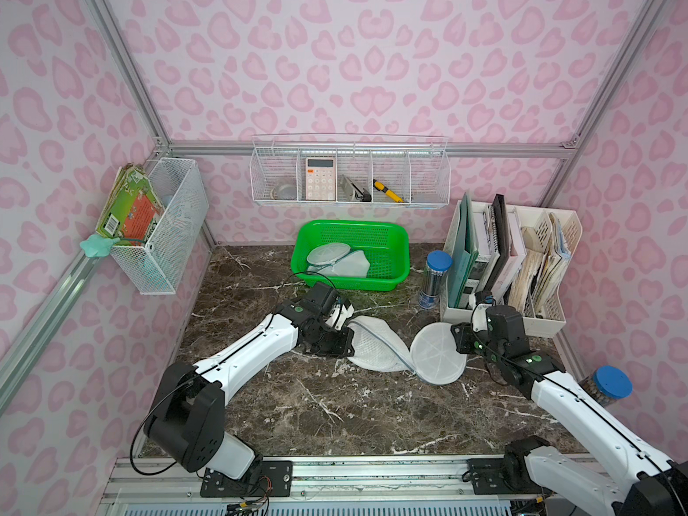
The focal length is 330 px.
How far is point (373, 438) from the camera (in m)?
0.809
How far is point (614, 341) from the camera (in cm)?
86.9
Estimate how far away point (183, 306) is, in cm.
109.7
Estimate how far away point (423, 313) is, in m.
1.033
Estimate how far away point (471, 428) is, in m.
0.821
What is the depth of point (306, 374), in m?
0.915
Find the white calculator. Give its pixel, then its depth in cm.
(320, 185), 96.4 cm
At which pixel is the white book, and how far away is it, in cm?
(515, 233), 89.0 cm
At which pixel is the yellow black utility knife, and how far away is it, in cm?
(378, 185), 100.6 cm
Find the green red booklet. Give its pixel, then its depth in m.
(132, 210), 0.747 m
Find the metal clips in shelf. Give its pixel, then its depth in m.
(353, 192), 0.909 m
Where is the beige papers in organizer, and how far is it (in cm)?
(543, 251), 93.0 cm
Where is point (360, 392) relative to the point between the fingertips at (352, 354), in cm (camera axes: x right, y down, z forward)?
2.0, 11.3, 5.2
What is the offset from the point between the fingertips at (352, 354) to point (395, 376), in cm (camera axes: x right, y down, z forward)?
11.7, 8.0, 7.9
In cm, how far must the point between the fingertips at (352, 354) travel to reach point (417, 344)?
19.3
